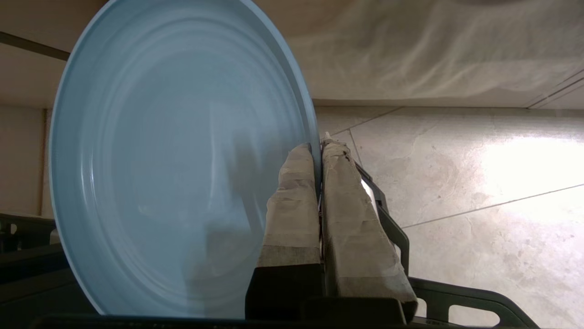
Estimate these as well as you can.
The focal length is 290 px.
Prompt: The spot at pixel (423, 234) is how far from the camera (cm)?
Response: 82.4cm

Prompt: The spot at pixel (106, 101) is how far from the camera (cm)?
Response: 19.8cm

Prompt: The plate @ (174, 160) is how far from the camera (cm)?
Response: 19.6cm

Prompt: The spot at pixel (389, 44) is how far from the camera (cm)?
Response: 42.2cm

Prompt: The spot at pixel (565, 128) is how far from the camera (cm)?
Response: 69.0cm

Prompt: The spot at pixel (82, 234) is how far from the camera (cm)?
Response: 20.0cm

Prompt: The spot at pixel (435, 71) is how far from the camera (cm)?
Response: 44.0cm

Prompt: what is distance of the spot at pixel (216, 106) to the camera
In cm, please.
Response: 18.0cm

